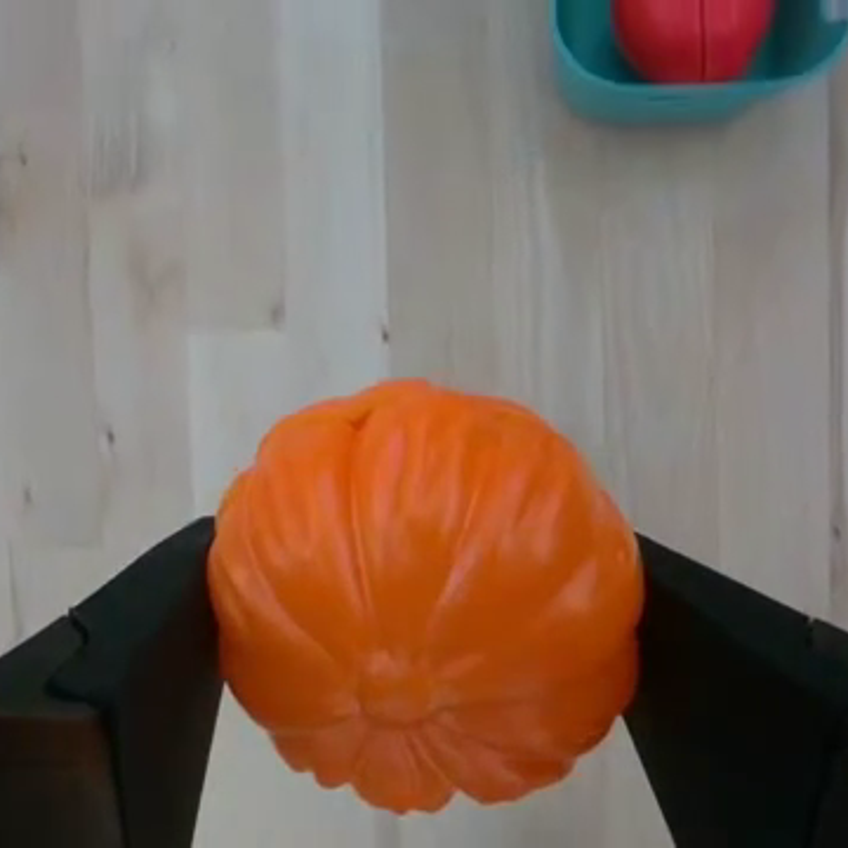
If a gripper meant to grasp the rightmost of the round orange toy fruit seen at (427, 578) or the red fruit seen at (689, 38) in the image slipped onto the other one, which did it end up grasping?
the round orange toy fruit
Is `depth(the red fruit seen at (689, 38)) - depth(the round orange toy fruit seen at (427, 578))` positive or negative?
positive
Tallying items from right to left across the image, does the red fruit seen at (689, 38) get tallied before the round orange toy fruit seen at (427, 578)?
yes
Rebuilding this photo as paper cutout layers, should the red fruit seen at (689, 38) be placed behind the round orange toy fruit seen at (427, 578)?
yes
